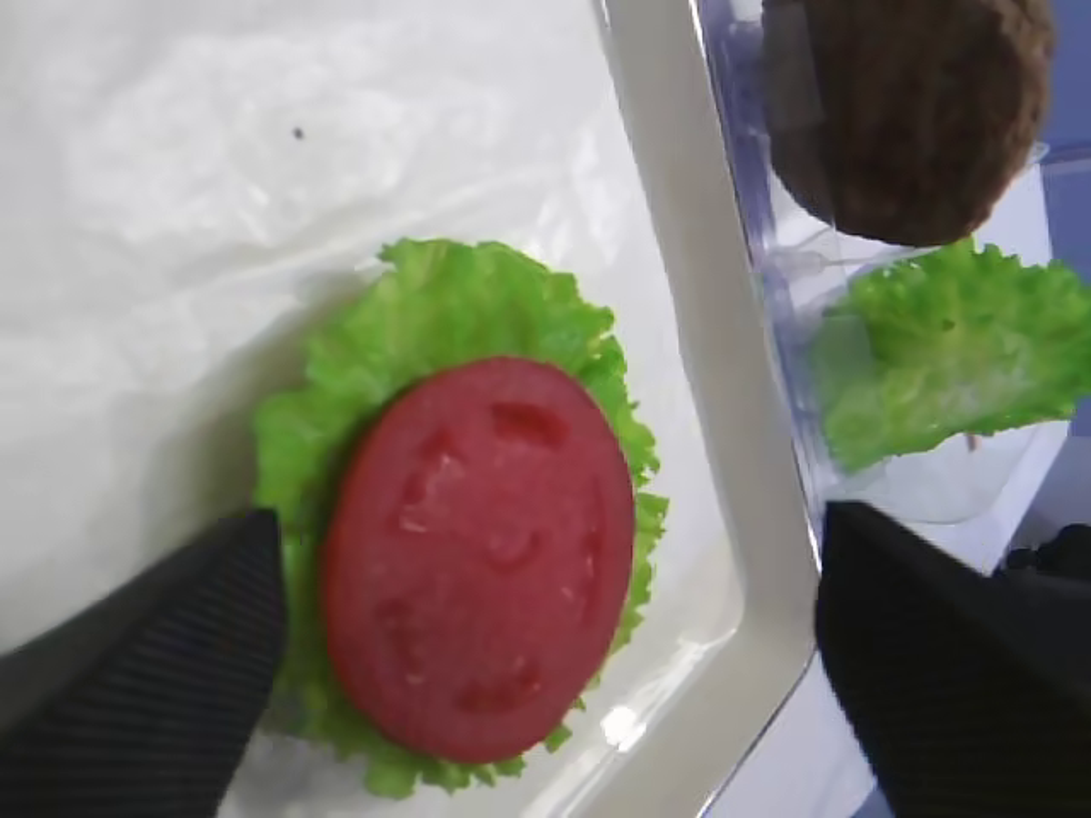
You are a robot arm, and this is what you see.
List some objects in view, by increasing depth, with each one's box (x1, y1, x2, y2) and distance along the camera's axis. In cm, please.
1. white tray: [0, 0, 817, 818]; 15.9 cm
2. red tomato slice: [324, 358, 634, 763]; 17.3 cm
3. green lettuce leaf: [256, 240, 667, 798]; 17.5 cm
4. brown burger patty: [764, 0, 1055, 247]; 26.7 cm
5. clear plastic container: [701, 0, 1035, 525]; 29.4 cm
6. green lettuce leaf: [810, 240, 1091, 472]; 31.2 cm

